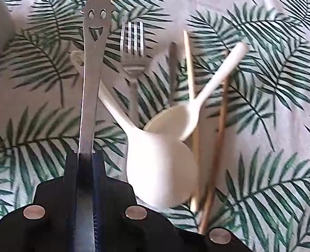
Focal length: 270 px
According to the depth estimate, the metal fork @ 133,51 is 279 mm from the camera.
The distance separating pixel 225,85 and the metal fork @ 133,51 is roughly 103 mm.
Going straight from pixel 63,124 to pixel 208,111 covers 136 mm.
